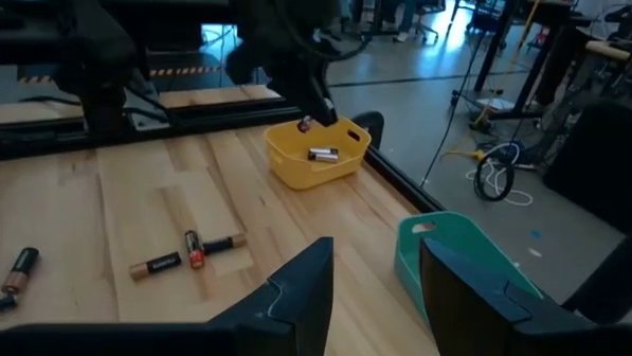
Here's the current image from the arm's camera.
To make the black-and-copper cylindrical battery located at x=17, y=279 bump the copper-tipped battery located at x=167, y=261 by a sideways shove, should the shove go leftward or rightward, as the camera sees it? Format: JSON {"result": "rightward"}
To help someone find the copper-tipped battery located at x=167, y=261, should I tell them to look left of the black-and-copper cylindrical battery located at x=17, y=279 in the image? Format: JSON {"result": "no"}
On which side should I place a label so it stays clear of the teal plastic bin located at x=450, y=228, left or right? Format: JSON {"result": "left"}
